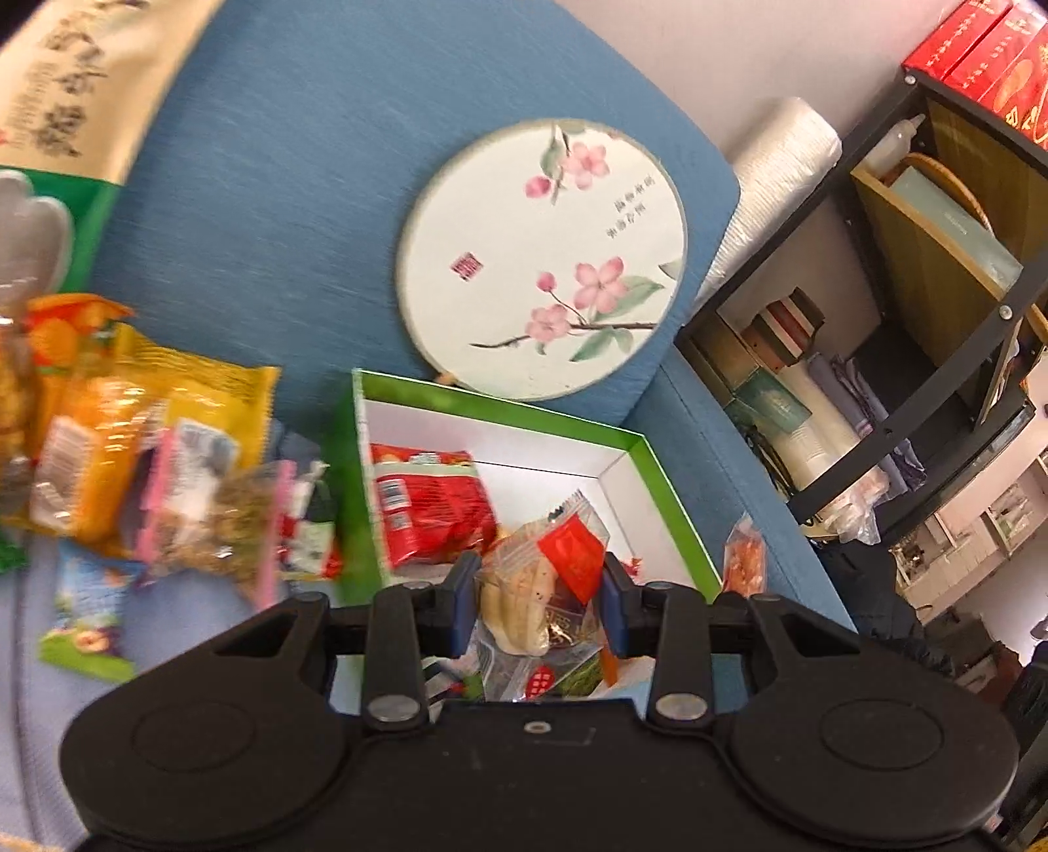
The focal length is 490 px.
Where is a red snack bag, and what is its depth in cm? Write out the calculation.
Position in the image: (434, 507)
Edge pixels: (427, 451), (444, 562)
Size in pixels = sqrt((444 - 427)^2 + (562 - 451)^2) = 112 px
Actual size ≈ 7.3 cm
Depth = focal length * actual size / size in pixels = 490 * 7.3 / 112 = 31.9 cm
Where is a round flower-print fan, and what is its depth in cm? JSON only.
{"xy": [543, 246], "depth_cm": 28.3}
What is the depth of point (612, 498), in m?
0.459
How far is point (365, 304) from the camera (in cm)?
27.1
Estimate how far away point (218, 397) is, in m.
0.223
